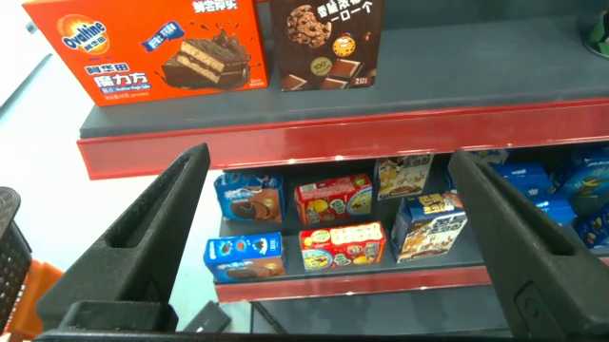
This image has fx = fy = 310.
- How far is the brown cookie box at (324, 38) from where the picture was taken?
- approx. 6.8 in
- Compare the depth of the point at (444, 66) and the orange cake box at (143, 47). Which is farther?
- the point at (444, 66)
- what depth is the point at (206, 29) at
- approx. 6.8 in
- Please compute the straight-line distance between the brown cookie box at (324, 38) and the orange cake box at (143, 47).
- approx. 4.1 in
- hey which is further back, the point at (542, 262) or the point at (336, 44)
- the point at (336, 44)
